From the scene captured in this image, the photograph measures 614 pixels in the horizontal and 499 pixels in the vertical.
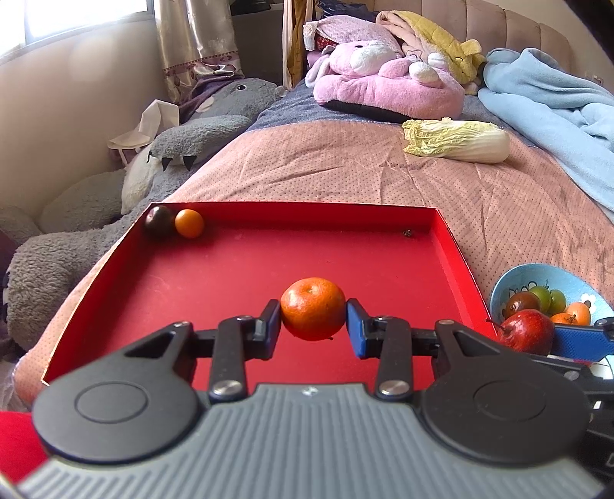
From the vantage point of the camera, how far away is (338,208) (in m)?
0.301

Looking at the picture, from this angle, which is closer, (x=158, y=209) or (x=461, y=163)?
(x=158, y=209)

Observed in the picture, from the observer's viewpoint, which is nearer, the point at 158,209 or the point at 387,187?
the point at 158,209

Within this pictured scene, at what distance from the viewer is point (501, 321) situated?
0.209 metres

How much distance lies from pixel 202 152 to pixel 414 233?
2.272 ft

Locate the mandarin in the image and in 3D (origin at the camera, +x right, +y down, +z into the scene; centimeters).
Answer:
[312, 308], at (0.0, 3.7, 14.3)

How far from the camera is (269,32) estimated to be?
126.8cm

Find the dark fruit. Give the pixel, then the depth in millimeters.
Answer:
(158,219), 281 millimeters

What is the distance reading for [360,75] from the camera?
23.72 inches

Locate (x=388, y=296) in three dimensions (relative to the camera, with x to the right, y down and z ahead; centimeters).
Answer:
(6.9, 5.4, 24.6)

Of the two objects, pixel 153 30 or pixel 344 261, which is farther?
pixel 153 30

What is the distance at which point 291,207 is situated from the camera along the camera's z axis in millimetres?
305

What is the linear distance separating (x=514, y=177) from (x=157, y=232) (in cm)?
55.2

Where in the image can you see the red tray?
(237, 268)

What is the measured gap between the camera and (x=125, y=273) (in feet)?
0.814

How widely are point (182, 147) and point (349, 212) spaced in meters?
0.664

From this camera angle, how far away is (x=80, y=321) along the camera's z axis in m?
0.180

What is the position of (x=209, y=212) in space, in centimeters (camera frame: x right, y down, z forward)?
(-11.7, -2.8, 30.9)

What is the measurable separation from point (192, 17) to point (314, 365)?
1570 mm

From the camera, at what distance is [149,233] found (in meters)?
0.281
